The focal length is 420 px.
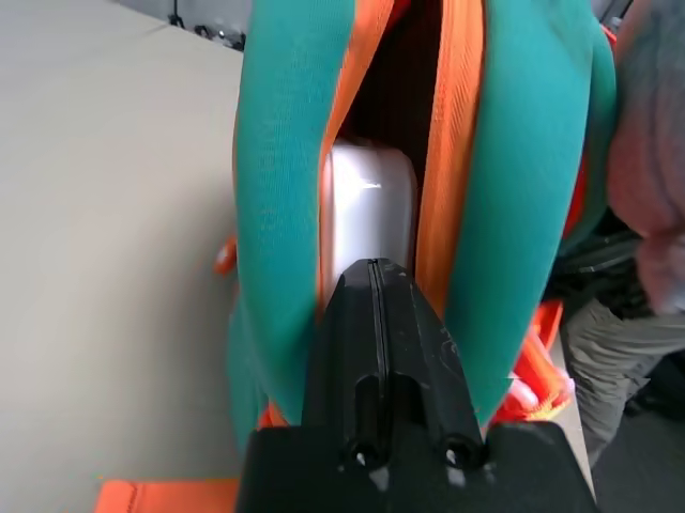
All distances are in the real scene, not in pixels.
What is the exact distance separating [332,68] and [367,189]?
3.1 cm

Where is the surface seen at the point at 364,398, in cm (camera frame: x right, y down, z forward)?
(0.3, 2.4, 7.3)

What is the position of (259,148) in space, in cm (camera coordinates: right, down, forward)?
(-2.0, -2.6, 9.8)

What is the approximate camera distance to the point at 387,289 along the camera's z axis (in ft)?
0.333

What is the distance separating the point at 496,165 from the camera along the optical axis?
97 mm

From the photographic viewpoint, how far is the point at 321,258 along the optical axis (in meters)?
0.114

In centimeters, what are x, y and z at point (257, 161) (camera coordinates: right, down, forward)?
(-2.1, -2.3, 9.9)

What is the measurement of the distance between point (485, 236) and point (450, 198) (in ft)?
0.042

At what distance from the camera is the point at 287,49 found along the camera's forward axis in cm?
9.5

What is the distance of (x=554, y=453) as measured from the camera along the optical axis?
0.063 m

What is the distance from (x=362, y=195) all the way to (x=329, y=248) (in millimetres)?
17

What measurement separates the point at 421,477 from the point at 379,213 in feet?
0.231

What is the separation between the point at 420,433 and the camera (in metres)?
0.067

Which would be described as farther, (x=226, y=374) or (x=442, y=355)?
(x=226, y=374)

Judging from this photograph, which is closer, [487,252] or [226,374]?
[487,252]

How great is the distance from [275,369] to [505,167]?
0.253 ft

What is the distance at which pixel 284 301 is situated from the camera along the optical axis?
10.9 centimetres

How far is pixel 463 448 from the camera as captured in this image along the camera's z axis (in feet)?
0.213

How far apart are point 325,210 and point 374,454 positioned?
0.209 ft

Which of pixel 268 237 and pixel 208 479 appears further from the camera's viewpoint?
pixel 208 479

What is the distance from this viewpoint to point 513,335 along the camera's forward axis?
110mm
